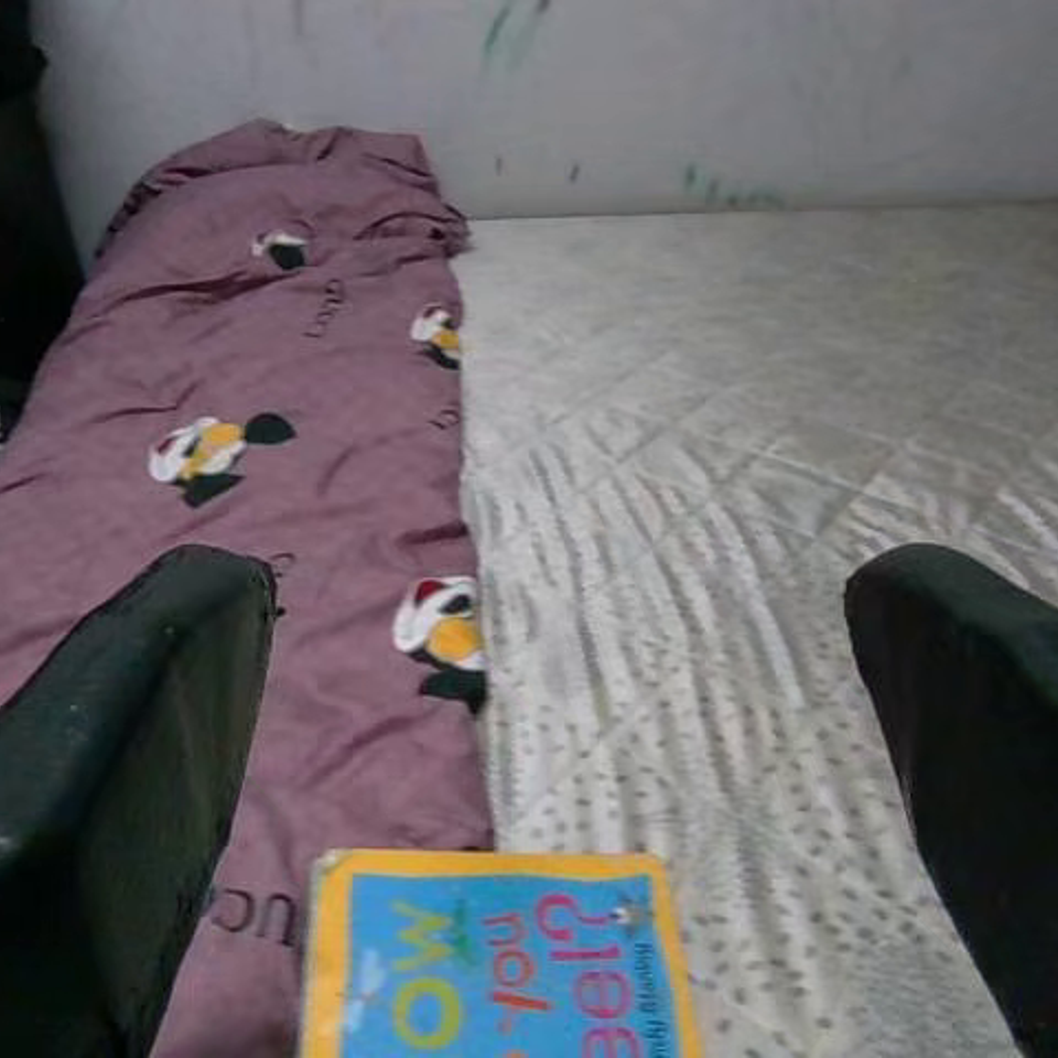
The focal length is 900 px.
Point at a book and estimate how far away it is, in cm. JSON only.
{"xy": [494, 957], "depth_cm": 43.1}
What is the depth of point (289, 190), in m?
1.198
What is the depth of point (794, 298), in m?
1.138
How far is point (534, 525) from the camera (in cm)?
75.1
